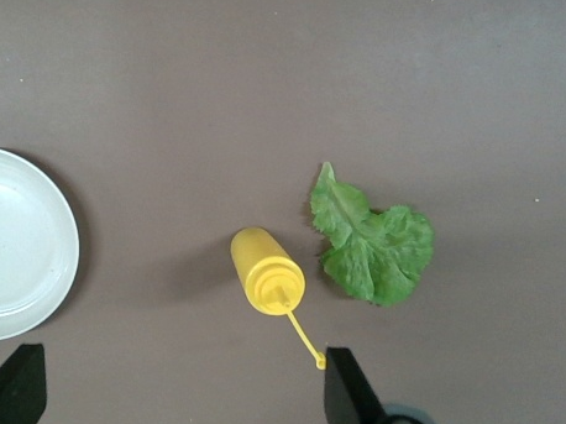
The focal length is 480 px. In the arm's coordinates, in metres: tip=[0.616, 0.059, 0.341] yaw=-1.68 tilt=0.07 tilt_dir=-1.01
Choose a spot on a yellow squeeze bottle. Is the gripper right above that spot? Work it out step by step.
Yellow squeeze bottle: at (271, 277)
Spot straight below the gripper: (190, 216)
Offset right in the image ≈ 0.061 m
Offset up in the image ≈ -0.027 m
Image right, in the arm's axes = (cos(yaw), sin(yaw)) = (cos(-1.68), sin(-1.68)) = (-0.109, -0.994)
Image up, in the arm's axes = (-sin(yaw), cos(yaw)) = (0.994, -0.109)
Move = offset right × image right + offset up × image up = 0.061 × (-0.109, -0.994) + (-0.027) × (0.994, -0.109) = (-0.033, -0.058) m
New position = tip + move = (0.616, 0.059) + (-0.033, -0.058) = (0.583, 0.001) m
Length of the move = √((-0.033)² + (-0.058)²) = 0.067 m
Lined up (within 0.02 m)? 0.067 ≥ 0.02, so no
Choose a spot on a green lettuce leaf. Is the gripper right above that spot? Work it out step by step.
Green lettuce leaf: at (378, 256)
Spot straight below the gripper: (190, 216)
Offset right in the image ≈ 0.199 m
Offset up in the image ≈ -0.046 m
Image right, in the arm's axes = (cos(yaw), sin(yaw)) = (cos(-1.68), sin(-1.68)) = (-0.109, -0.994)
Image up, in the arm's axes = (-sin(yaw), cos(yaw)) = (0.994, -0.109)
Move = offset right × image right + offset up × image up = 0.199 × (-0.109, -0.994) + (-0.046) × (0.994, -0.109) = (-0.067, -0.193) m
New position = tip + move = (0.616, 0.059) + (-0.067, -0.193) = (0.549, -0.134) m
Length of the move = √((-0.067)² + (-0.193)²) = 0.204 m
Lined up (within 0.02 m)? 0.204 ≥ 0.02, so no
